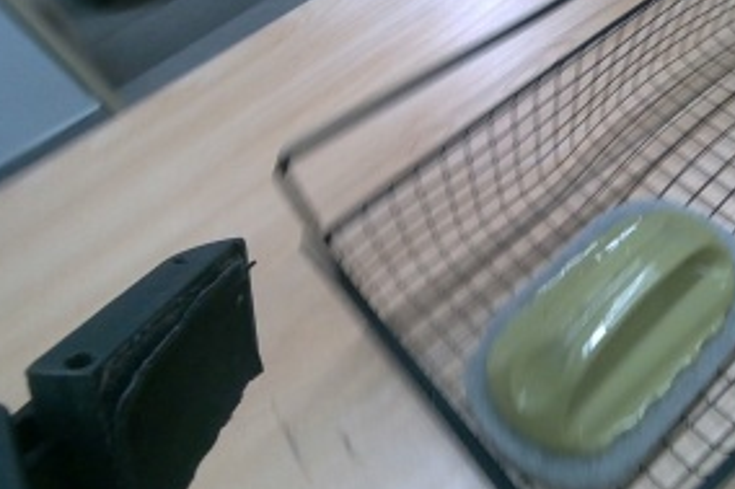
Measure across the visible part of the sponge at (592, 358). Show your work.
True size ≈ 12.7 cm
Opposite edges: (509, 458), (709, 220)
Size in the image = sqrt((709 - 509)^2 + (458 - 220)^2) = 311 px
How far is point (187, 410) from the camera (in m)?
0.07
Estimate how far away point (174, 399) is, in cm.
6.8
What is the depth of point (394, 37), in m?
0.39
